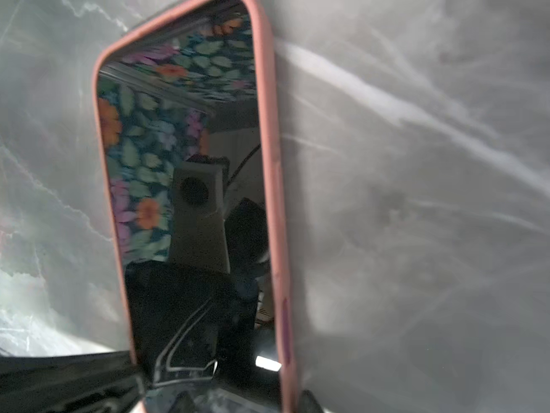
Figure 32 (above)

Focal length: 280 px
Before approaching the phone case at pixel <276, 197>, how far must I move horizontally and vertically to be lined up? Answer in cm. The end effector points straight at the phone case at pixel <276, 197> after shifting 1.3 centimeters right and 6.0 centimeters up.
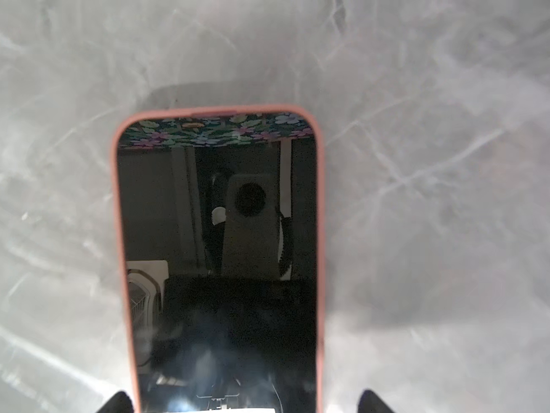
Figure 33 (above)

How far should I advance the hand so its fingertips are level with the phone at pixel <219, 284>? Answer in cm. The forward distance from the fingertips along the approach axis to the phone at pixel <219, 284> is 3.0 centimeters.
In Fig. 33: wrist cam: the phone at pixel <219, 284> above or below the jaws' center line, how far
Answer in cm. In the end effector frame, the vertical misalignment between the approach axis and the phone at pixel <219, 284> is 2.5 centimeters up.
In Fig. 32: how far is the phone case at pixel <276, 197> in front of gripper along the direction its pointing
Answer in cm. The remaining forward travel before the fingers are even with the phone case at pixel <276, 197> is 2.3 centimeters.
